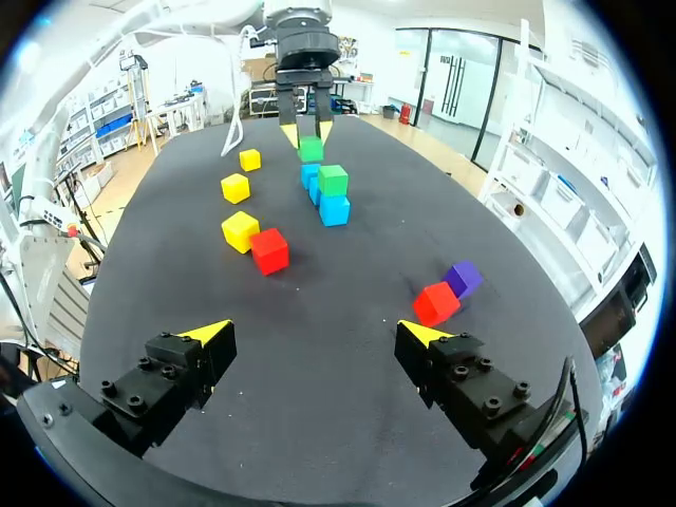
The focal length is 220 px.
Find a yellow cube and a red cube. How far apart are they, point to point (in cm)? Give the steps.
Yellow cube: at (240, 226), depth: about 22.2 cm
Red cube: at (268, 245), depth: about 20.6 cm
Offset in the image plane: about 4.1 cm
Depth offset = 22.2 - 20.6 = 1.6 cm
Distance = sqrt(offset in the image plane^2 + depth offset^2) = sqrt(4.1^2 + 1.6^2) = 4.4 cm
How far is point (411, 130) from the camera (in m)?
3.17
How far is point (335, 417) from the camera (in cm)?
12.7
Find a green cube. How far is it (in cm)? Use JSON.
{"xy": [334, 179], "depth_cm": 25.0}
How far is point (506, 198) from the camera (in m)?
1.16
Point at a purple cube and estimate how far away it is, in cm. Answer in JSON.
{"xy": [463, 277], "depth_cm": 19.4}
